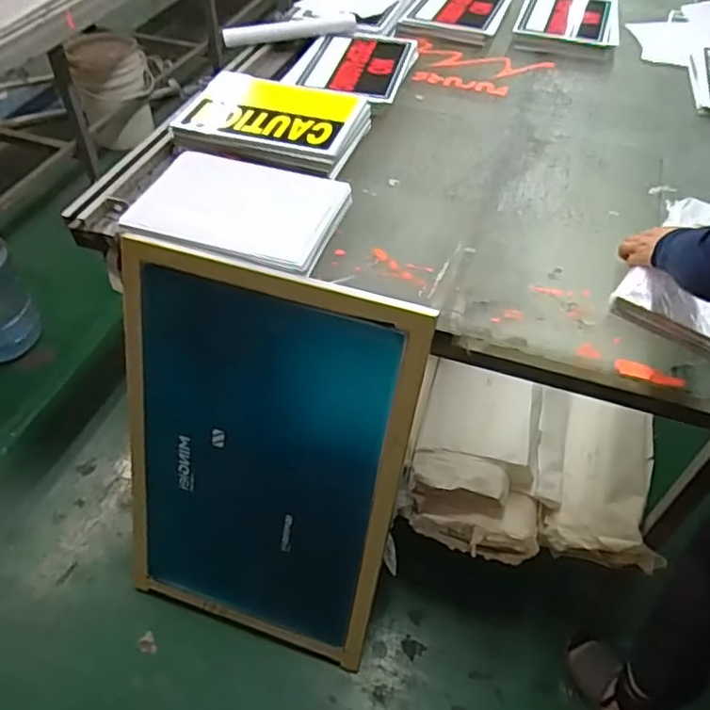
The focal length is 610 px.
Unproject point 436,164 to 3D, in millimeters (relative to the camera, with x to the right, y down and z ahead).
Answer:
(175, -409, 1316)

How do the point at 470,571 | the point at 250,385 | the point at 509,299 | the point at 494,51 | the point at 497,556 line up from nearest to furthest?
the point at 509,299 → the point at 250,385 → the point at 497,556 → the point at 470,571 → the point at 494,51

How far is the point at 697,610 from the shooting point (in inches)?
35.67

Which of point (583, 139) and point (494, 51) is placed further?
point (494, 51)

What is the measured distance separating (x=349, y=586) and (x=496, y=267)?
28.47 inches

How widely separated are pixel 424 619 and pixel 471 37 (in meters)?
1.60

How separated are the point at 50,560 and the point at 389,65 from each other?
1525 millimetres

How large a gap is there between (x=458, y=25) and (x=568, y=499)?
1375 mm

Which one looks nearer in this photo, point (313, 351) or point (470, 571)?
point (313, 351)

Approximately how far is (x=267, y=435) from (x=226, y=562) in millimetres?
374

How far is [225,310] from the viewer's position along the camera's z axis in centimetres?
110.4

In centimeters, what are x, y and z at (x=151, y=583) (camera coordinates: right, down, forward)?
(-49.3, 55.2, 148.5)

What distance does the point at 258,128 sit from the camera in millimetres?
1311

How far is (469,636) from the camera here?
1461mm

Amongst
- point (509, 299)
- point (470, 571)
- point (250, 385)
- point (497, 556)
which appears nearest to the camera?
point (509, 299)

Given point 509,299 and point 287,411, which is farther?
point 287,411

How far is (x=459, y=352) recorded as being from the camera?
3.455ft

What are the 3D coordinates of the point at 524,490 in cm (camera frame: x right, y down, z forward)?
(35.4, 28.3, 128.7)

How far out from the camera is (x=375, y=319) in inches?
39.98

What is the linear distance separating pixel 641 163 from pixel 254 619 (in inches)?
53.48

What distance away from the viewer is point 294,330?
112.5 cm

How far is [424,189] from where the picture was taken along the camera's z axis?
1254 millimetres

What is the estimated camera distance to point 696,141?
1.44 meters
